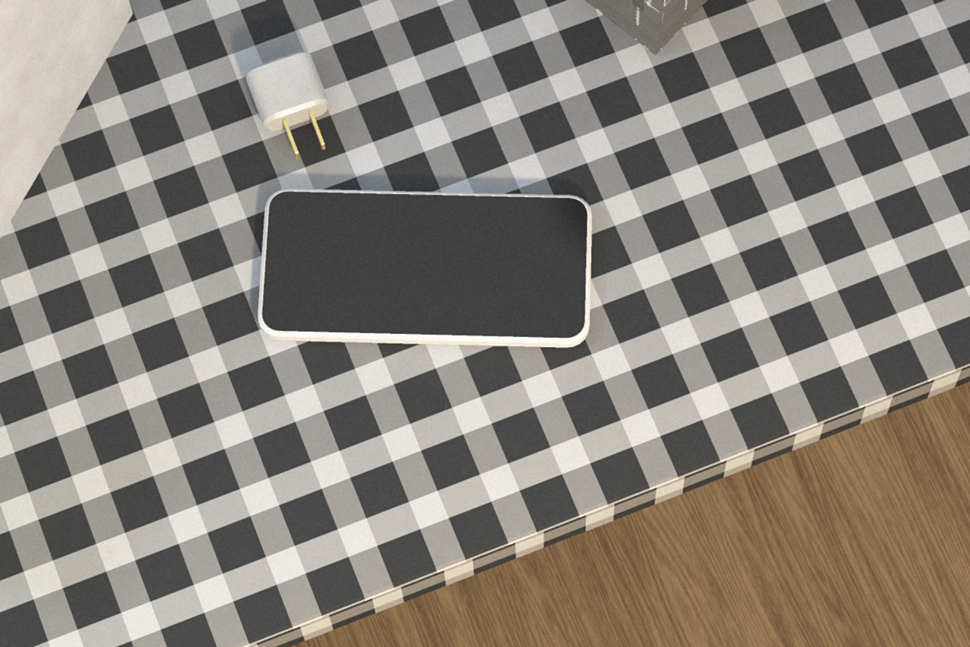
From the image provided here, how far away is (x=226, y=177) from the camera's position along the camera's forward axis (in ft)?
4.325

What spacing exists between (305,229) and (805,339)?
9.12 inches

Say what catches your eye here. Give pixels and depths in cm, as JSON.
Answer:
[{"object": "phone", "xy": [426, 267], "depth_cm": 129.1}]

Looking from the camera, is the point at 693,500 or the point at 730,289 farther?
the point at 693,500

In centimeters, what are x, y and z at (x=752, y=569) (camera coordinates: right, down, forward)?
(19.2, 17.7, 205.7)

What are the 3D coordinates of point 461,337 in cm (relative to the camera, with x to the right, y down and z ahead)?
(-1.1, 0.6, 128.0)

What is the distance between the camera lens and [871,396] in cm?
127.4

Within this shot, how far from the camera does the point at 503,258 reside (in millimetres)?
1292

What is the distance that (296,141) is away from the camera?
4.344ft

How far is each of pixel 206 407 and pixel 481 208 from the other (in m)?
0.154

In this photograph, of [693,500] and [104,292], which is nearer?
[104,292]

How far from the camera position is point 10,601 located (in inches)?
49.20

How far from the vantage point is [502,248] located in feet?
4.245

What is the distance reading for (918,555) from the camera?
6.752ft

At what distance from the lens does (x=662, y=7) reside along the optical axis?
1293 mm

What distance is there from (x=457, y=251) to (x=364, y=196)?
0.051 meters

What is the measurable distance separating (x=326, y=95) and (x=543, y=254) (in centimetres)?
12.7

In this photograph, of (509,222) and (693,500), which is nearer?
(509,222)
